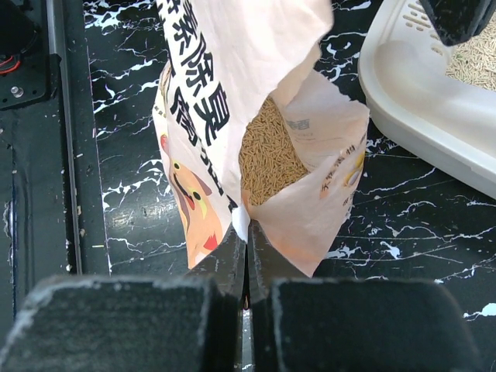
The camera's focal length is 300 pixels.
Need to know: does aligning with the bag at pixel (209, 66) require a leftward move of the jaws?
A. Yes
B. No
A
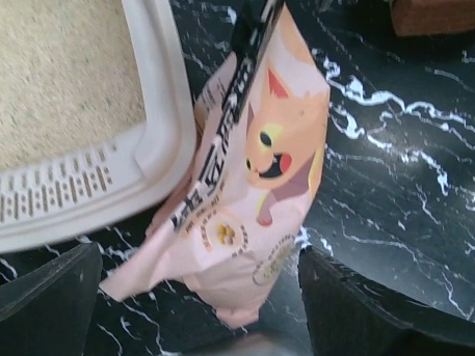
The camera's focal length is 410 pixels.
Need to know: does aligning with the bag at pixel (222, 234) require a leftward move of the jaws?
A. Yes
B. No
B
